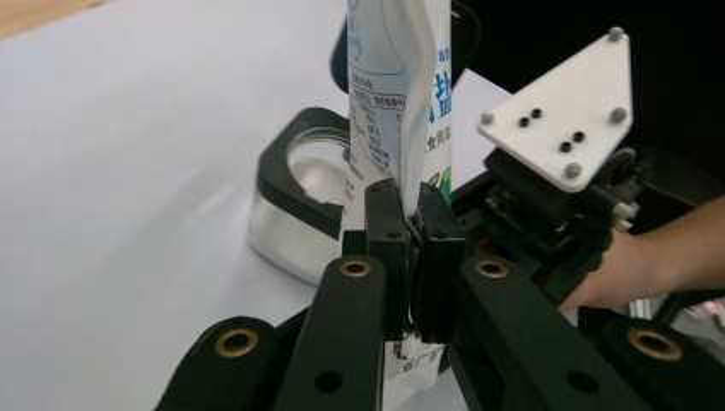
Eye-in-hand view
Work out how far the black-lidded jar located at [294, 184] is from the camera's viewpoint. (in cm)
19.1
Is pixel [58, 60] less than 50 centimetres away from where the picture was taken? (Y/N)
Y
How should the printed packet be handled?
Grip it firmly by its edge seam and keep it upright, without squeezing hard enough to tear it.
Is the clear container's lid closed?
No, it's open.
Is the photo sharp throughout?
No, it looks a little soft and grainy, though the main objects are still clear.
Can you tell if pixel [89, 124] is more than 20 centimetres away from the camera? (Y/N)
Y
